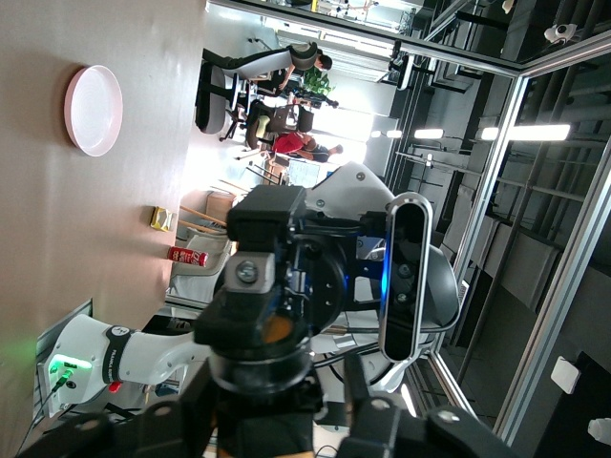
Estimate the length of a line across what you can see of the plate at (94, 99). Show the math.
True span ≈ 17.9 cm
Opposite edges: (93, 66), (93, 156)
Span in pixels = 156 - 66 = 90 px
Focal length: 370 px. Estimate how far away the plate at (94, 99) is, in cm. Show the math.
Distance from the camera = focal length * true span / span in pixels = 370 * 17.9 / 90 = 73.6 cm
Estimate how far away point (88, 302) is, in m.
0.918
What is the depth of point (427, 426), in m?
0.107
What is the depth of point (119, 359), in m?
0.825
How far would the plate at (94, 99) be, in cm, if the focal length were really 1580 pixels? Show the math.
Distance from the camera = focal length * true span / span in pixels = 1580 * 17.9 / 90 = 314.2 cm
